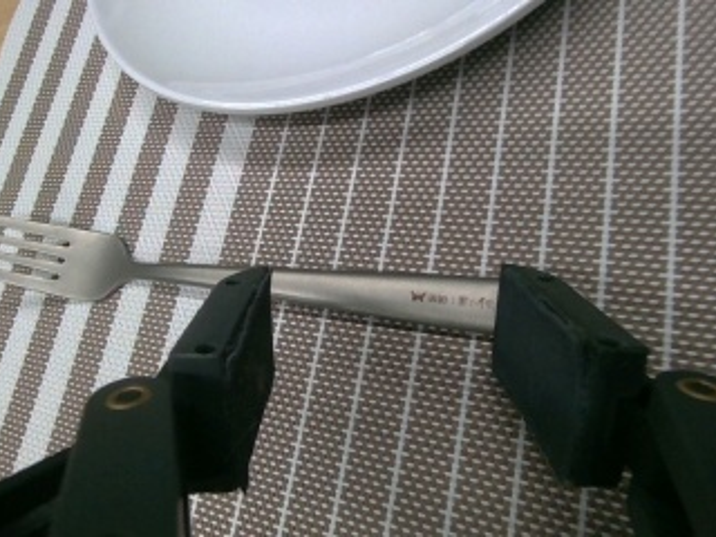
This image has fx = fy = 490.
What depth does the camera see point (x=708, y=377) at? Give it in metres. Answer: about 0.068 metres
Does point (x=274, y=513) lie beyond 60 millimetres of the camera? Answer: yes
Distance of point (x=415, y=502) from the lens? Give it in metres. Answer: about 0.109 metres
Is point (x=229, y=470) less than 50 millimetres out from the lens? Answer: no
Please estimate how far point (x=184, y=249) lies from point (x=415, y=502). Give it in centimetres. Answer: about 9.8 centimetres
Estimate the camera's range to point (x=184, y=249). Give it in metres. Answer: about 0.150 metres
